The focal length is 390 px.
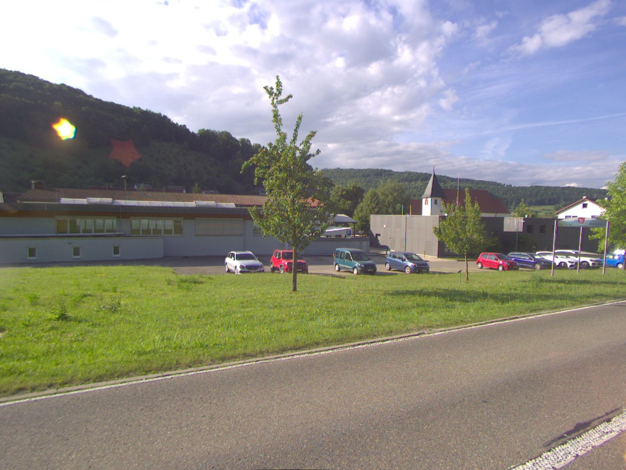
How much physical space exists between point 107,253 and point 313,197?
87.4 feet

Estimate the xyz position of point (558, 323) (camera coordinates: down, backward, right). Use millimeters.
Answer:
(1504, -7032, 4325)

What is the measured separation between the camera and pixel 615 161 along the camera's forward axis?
3076 centimetres

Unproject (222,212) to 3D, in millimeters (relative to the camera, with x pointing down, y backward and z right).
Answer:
(-2283, -39235, -9351)

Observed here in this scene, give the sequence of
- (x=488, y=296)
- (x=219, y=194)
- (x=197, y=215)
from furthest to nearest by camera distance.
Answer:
(x=219, y=194) → (x=197, y=215) → (x=488, y=296)

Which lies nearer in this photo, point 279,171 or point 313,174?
point 279,171

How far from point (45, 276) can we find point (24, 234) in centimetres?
1614

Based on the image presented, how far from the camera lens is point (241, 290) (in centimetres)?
1259

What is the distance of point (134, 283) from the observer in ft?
51.5

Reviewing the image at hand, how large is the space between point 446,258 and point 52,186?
5369 centimetres

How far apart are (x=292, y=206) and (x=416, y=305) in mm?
5152

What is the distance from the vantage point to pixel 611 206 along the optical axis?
98.5ft

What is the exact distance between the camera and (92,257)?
32253 millimetres

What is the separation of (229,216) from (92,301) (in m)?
29.1

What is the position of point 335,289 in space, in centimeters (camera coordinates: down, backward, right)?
(175, -1292, 73)

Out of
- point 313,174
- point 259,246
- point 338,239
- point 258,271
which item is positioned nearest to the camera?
point 313,174

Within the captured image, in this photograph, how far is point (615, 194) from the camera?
29.9m

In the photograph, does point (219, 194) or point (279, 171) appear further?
point (219, 194)

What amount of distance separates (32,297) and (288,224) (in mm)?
8164

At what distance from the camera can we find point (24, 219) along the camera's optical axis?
105ft

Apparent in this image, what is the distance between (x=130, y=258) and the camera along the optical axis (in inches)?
1261

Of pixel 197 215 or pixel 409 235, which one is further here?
pixel 409 235

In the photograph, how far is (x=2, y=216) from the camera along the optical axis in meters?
31.2
